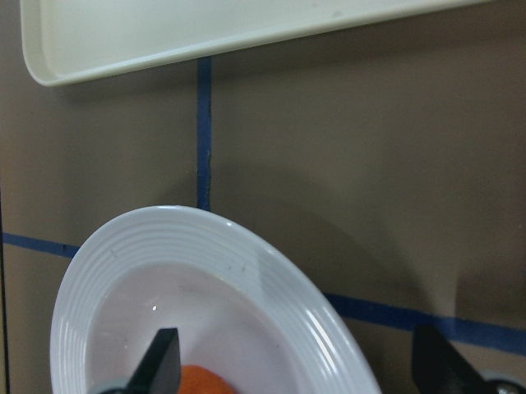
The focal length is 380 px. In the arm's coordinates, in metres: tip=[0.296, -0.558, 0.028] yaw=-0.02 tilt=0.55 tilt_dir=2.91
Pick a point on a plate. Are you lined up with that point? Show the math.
Plate: at (182, 267)
Going straight down, the gripper lands at: (294, 332)
Gap right in the image ≈ -0.067 m
Gap up in the image ≈ 0.023 m
Image right, in the arm's axes = (cos(yaw), sin(yaw)) = (cos(-0.02), sin(-0.02)) = (1.000, -0.020)
Image up, in the arm's axes = (-sin(yaw), cos(yaw)) = (0.020, 1.000)
Move = gap right * image right + gap up * image up = -0.067 * (1.000, -0.020) + 0.023 * (0.020, 1.000) = (-0.067, 0.024) m
New position = tip + move = (0.296, -0.558) + (-0.067, 0.024) = (0.229, -0.534) m
Distance to move = sqrt((-0.067)^2 + 0.024^2) = 0.071 m
Lined up (within 0.02 m)? 0.071 >= 0.02, so no
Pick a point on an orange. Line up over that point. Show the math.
Orange: at (198, 381)
Going straight down, the gripper lands at: (294, 332)
Gap right in the image ≈ -0.057 m
Gap up in the image ≈ -0.035 m
Image right, in the arm's axes = (cos(yaw), sin(yaw)) = (cos(-0.02), sin(-0.02)) = (1.000, -0.020)
Image up, in the arm's axes = (-sin(yaw), cos(yaw)) = (0.020, 1.000)
Move = gap right * image right + gap up * image up = -0.057 * (1.000, -0.020) + (-0.035) * (0.020, 1.000) = (-0.058, -0.034) m
New position = tip + move = (0.296, -0.558) + (-0.058, -0.034) = (0.238, -0.592) m
Distance to move = sqrt((-0.058)^2 + (-0.034)^2) = 0.067 m
Lined up to begin with (within 0.02 m)? 0.067 >= 0.02, so no
